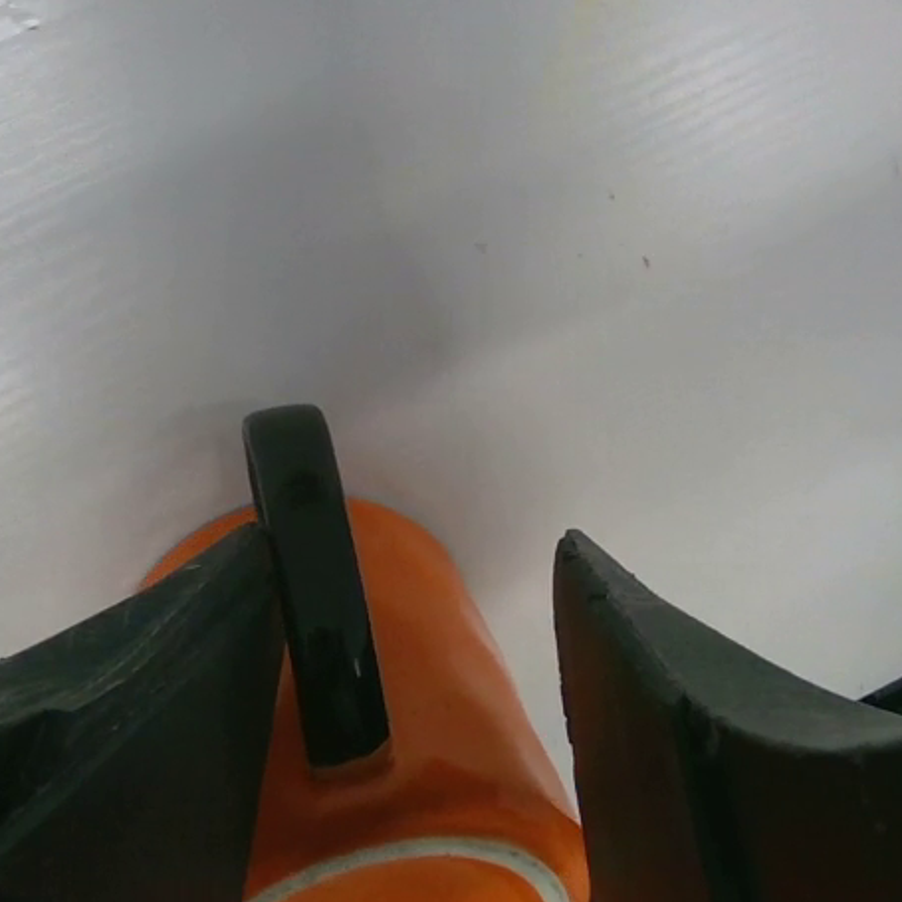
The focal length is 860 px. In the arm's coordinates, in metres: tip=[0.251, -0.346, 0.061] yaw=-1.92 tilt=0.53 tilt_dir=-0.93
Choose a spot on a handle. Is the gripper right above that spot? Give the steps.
Handle: pixel (300, 516)
Going straight down, the gripper lands at: (361, 434)
Gap right in the image: about -0.021 m
Gap up in the image: about 0.013 m (as if seen from straight overhead; perspective puts the point's pixel below the landing spot)
Image right, in the arm's axes = (cos(yaw), sin(yaw)) = (cos(-1.92), sin(-1.92)) = (-0.342, -0.940)
Image up, in the arm's axes = (-sin(yaw), cos(yaw)) = (0.940, -0.342)
Move = gap right * image right + gap up * image up = -0.021 * (-0.342, -0.940) + 0.013 * (0.940, -0.342) = (0.019, 0.015) m
New position = tip + move = (0.251, -0.346) + (0.019, 0.015) = (0.270, -0.331) m
Distance to move = sqrt(0.019^2 + 0.015^2) = 0.024 m
Lined up (within 0.02 m)? 0.024 >= 0.02, so no
